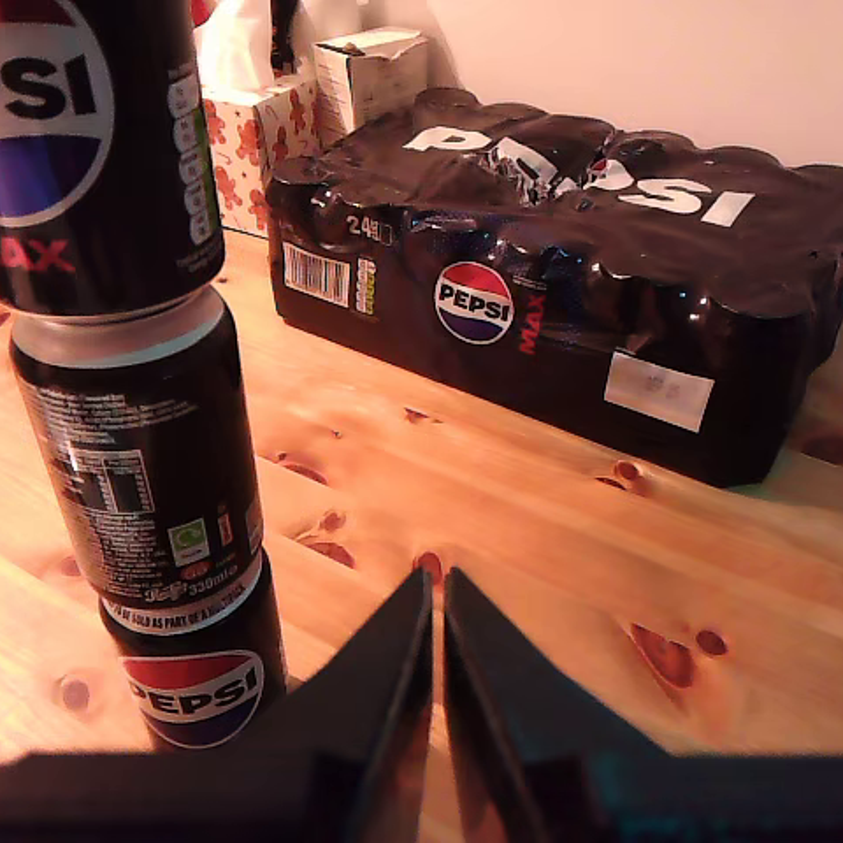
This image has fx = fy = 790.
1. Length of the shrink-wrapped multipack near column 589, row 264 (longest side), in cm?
about 39.4 cm
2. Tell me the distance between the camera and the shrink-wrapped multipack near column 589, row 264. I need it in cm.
about 47.7 cm
